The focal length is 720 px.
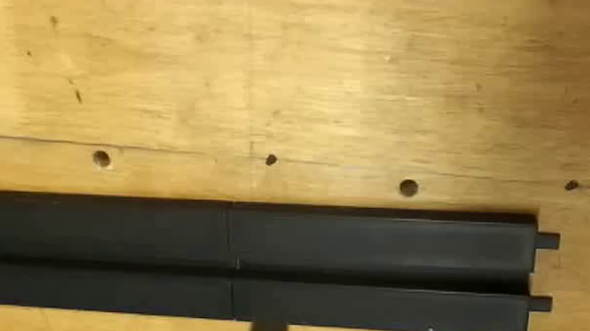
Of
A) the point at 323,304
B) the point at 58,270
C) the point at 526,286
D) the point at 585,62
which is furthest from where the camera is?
the point at 58,270

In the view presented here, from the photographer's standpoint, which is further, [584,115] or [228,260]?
[228,260]

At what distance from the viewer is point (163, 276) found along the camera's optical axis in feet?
1.298

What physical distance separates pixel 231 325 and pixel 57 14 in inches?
7.27

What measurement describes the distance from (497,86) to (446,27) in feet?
0.118

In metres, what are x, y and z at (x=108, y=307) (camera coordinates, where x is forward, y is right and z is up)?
(0.411, -0.105, -0.081)

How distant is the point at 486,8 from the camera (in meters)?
0.321

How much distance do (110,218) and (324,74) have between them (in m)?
0.141

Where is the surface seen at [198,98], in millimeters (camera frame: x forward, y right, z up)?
(365, -47, 32)

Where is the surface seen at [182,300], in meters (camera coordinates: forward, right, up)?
(0.398, -0.062, -0.075)

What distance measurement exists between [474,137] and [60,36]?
8.14 inches

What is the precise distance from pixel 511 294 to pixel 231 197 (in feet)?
0.500

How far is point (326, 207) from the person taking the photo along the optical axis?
370mm

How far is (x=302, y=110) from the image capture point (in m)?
0.355

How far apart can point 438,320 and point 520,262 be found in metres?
0.053

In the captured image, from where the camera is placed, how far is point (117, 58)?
0.367 m

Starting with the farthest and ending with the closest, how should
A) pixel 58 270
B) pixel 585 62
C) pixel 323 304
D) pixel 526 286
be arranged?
1. pixel 58 270
2. pixel 323 304
3. pixel 526 286
4. pixel 585 62

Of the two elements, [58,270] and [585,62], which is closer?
[585,62]

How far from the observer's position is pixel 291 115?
1.173ft

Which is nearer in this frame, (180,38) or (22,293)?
(180,38)

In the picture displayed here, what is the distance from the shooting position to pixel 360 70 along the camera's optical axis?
0.343 metres

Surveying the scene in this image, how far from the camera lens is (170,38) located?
35.8 centimetres

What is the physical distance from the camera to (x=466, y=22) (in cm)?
32.5
